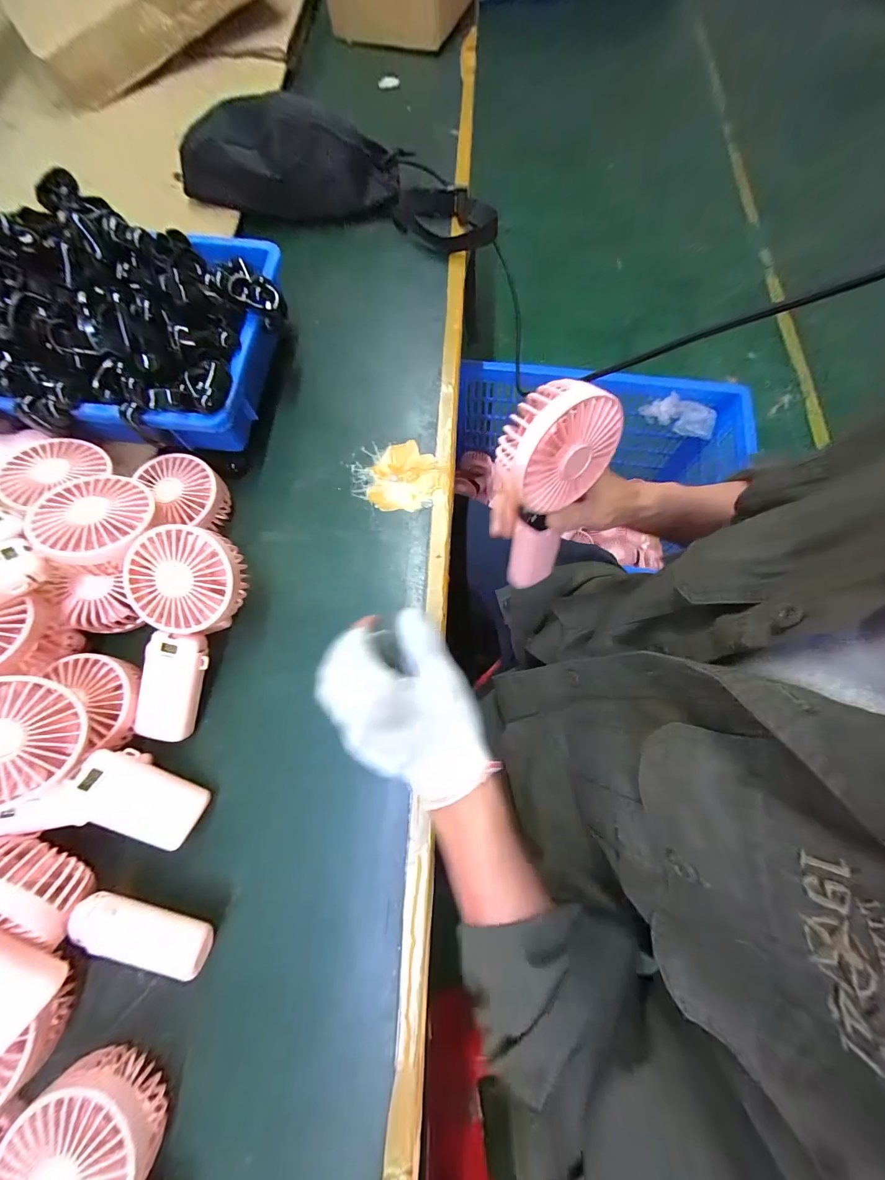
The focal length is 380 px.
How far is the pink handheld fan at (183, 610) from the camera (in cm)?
32.2
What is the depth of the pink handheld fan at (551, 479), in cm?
31.2
